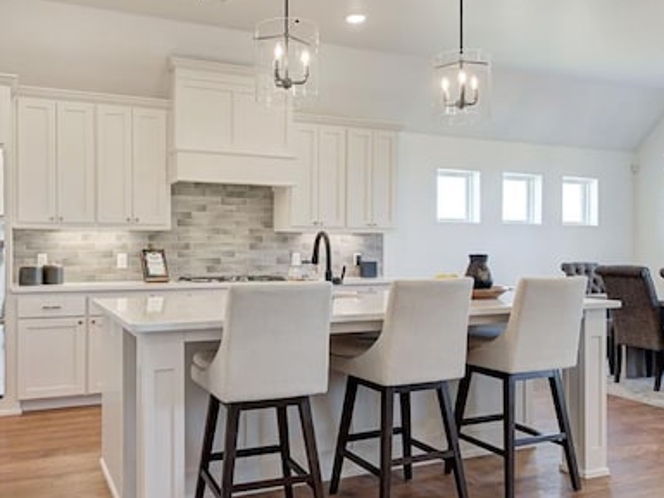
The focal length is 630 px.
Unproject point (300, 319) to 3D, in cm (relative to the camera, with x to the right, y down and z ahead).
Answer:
(-12, 27, 238)

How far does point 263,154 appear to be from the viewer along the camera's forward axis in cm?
537

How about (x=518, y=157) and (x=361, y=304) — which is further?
(x=518, y=157)

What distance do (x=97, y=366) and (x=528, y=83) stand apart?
5.05 meters

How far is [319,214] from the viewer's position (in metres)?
5.83

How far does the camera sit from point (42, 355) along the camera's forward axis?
4.42m

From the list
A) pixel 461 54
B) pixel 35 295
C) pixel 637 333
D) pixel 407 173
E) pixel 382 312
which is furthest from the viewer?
pixel 407 173

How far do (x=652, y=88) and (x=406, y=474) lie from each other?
600 centimetres

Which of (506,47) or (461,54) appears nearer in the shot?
(461,54)

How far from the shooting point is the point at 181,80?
503cm

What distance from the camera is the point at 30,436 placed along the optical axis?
382 cm

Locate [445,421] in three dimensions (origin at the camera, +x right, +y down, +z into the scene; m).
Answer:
(0.50, 0.77, 2.82)

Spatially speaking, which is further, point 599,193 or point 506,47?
point 599,193

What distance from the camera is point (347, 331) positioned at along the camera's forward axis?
278cm

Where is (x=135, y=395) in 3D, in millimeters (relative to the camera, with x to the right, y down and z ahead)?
(-870, 647, 2703)

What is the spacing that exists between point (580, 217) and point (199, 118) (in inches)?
205

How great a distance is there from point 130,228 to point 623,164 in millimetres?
6264

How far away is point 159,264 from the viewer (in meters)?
5.18

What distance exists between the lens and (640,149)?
324 inches

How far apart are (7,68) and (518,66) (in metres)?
4.63

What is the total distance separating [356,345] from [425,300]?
0.52 meters

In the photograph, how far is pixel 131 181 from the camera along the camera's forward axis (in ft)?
16.5

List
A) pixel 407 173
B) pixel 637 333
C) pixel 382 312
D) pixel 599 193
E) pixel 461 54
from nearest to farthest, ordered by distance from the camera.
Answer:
1. pixel 382 312
2. pixel 461 54
3. pixel 637 333
4. pixel 407 173
5. pixel 599 193
